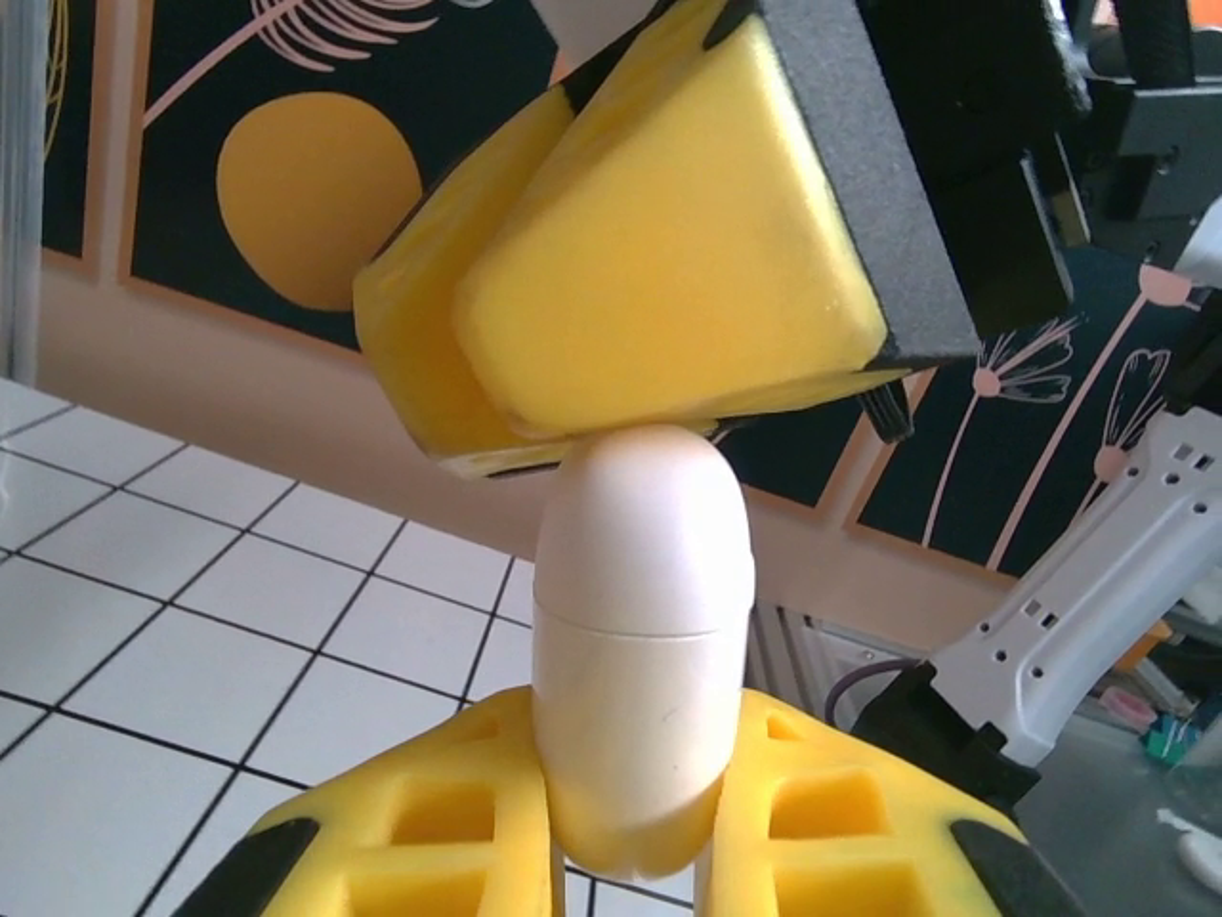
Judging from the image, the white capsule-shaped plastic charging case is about 4.2 centimetres long.
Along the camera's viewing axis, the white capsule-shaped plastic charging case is 6.5 centimetres out.
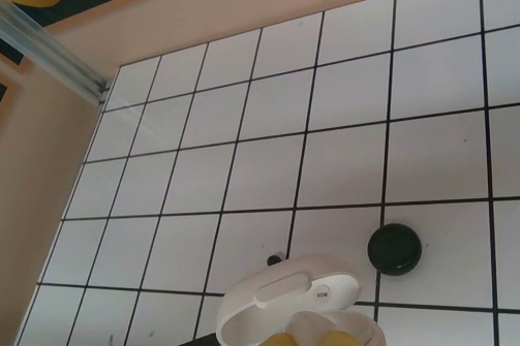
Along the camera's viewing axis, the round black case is 37.1 centimetres out.
